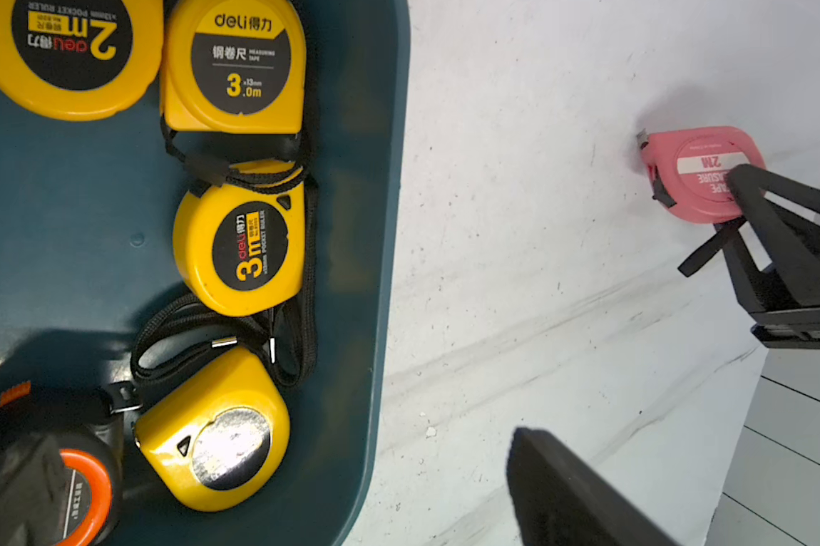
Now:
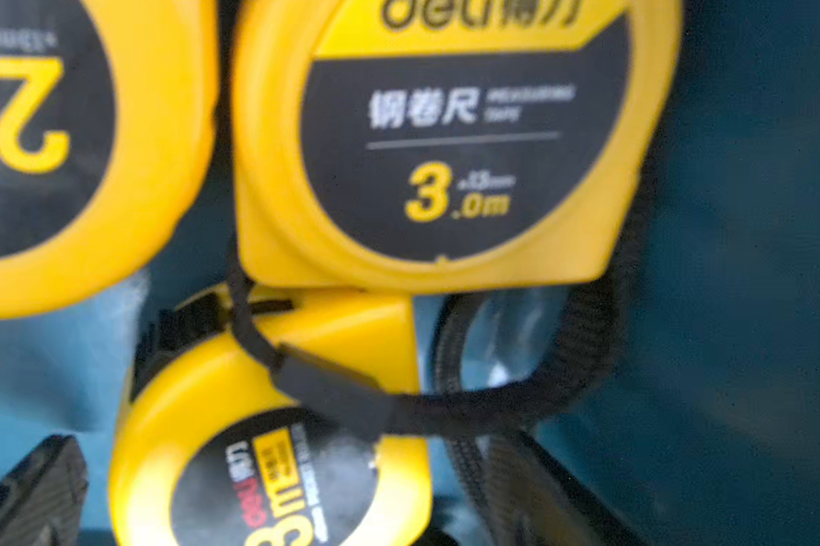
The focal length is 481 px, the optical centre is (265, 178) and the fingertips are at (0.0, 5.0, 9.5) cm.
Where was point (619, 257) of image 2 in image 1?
[305, 126]
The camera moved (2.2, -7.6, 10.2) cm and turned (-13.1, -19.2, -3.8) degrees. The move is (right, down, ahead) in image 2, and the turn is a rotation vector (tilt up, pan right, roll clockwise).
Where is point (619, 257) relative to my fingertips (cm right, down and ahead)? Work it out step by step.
In image 1: (305, 126)
Lens distortion: small
Without the rotation = (305, 126) rotated by (13.1, 19.2, 3.8) degrees = (495, 7)
Parallax in y = 7 - 257 = -250 px
Pixels from centre = 7 - 178 = -171 px
Depth = (focal length * move down - pixels from centre * move ahead) / parallax = (481 * (-7.6) - (-171) * 10.2) / (-250) = (-3655.6 - (-1744.2)) / (-250) = -1911.4 / (-250) = 7.6 cm
Right of the camera = (x - centre x) * depth / focal length = (619 - 265) * 7.6 / 481 = 5.6 cm
Down from the camera = (y - centre y) * depth / focal length = (257 - 178) * 7.6 / 481 = 1.2 cm
Offset = (right, down, depth) - fingertips = (5.6, 1.2, 7.6) - (0.0, 5.0, 9.5) = (5.6, -3.8, -1.9) cm
Between the fingers? no
